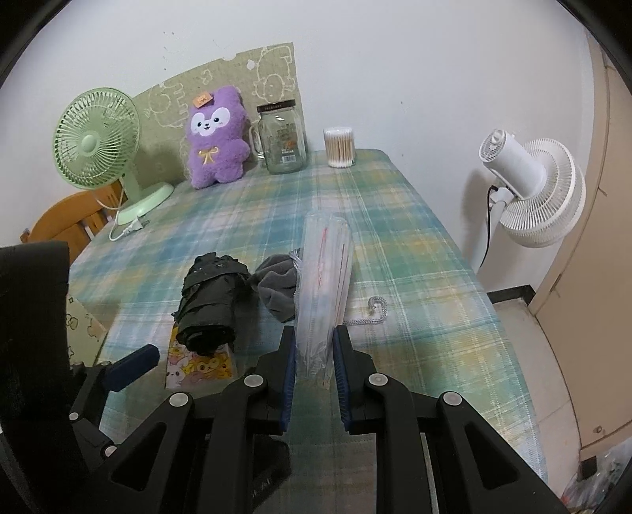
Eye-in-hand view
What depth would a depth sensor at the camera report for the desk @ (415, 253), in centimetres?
Close to 22.6 cm.
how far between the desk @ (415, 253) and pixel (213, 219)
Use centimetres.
28.1 cm or so.
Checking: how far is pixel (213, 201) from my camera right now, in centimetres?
Looks like 39.2 cm.
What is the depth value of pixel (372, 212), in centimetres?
Roughly 29.0 cm.
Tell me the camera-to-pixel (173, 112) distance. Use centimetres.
41.8 cm.
